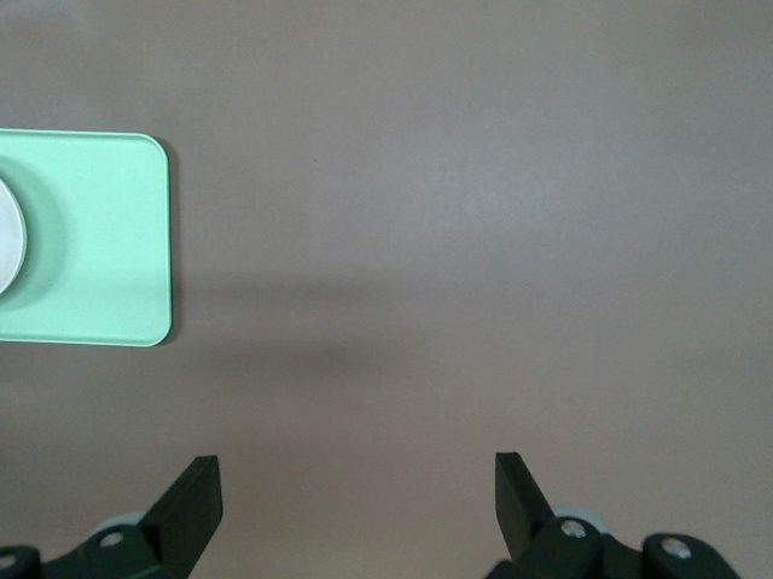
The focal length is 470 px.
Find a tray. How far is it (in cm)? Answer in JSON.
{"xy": [92, 284], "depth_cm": 59.4}
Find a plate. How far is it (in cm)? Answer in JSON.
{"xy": [12, 222], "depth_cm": 58.3}
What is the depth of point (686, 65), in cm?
54.0
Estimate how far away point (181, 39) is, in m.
0.553
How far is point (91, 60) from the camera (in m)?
0.560
